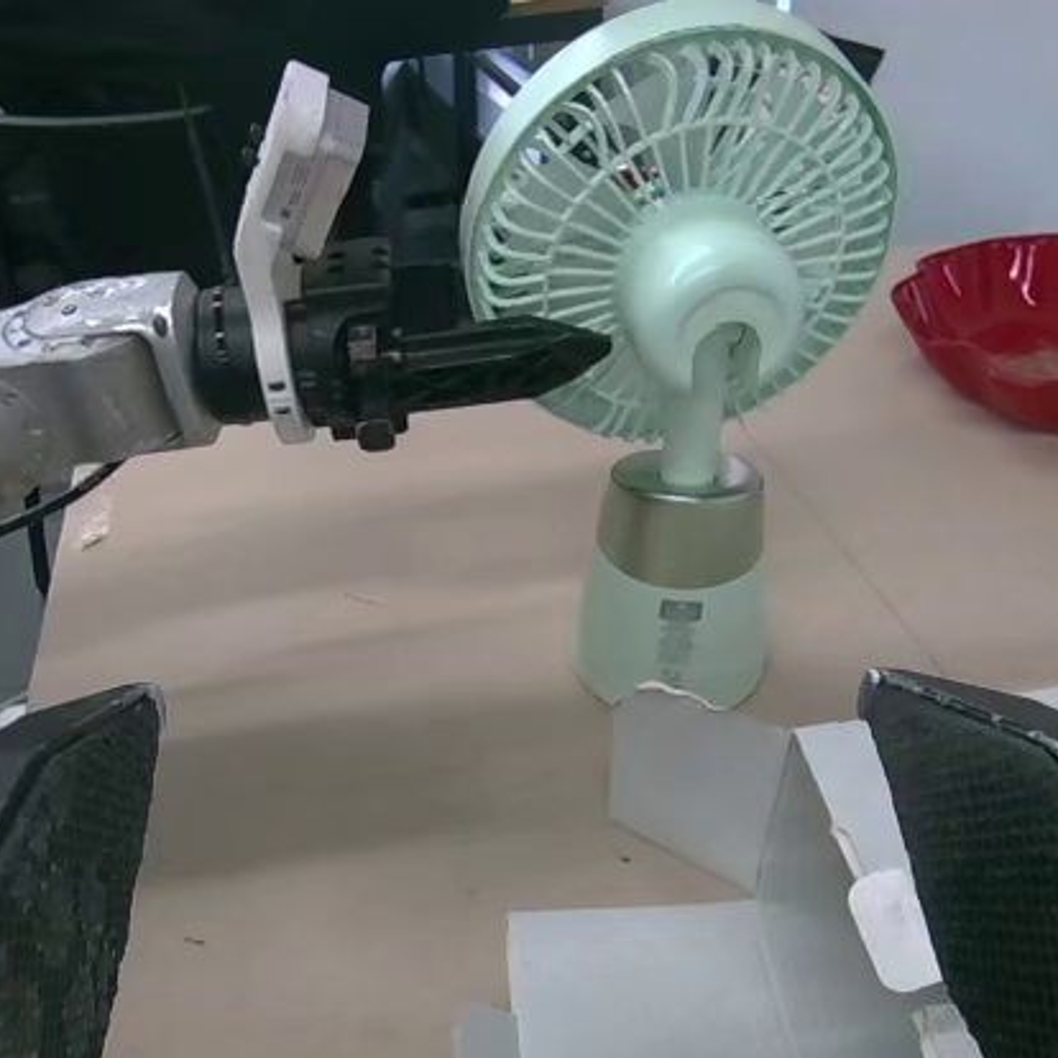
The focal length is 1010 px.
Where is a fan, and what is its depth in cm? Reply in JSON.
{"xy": [681, 190], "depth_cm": 31.3}
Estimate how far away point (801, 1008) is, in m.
0.307
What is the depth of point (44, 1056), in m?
0.070
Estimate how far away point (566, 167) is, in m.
0.310
